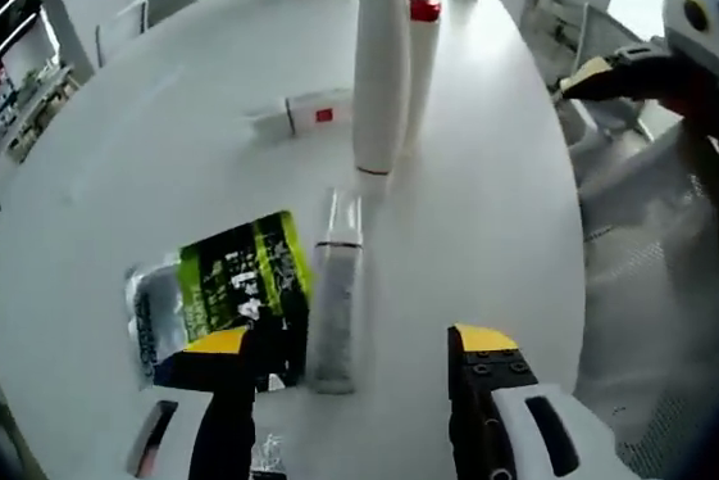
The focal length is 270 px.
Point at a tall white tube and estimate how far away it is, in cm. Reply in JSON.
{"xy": [378, 53], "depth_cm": 9.7}
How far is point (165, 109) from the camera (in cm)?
29.2
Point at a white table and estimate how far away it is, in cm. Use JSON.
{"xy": [163, 154], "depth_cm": 24.5}
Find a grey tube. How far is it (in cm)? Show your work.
Pixel: (337, 303)
Edge pixels: (314, 290), (354, 292)
Size in pixels = √((354 − 314)² + (292 − 290)²) = 40 px
Actual size ≈ 2.2 cm
Depth = focal length × actual size ÷ size in pixels = 270 × 2.2 ÷ 40 = 14.8 cm
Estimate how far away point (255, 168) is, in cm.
22.3
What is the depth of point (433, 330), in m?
0.15
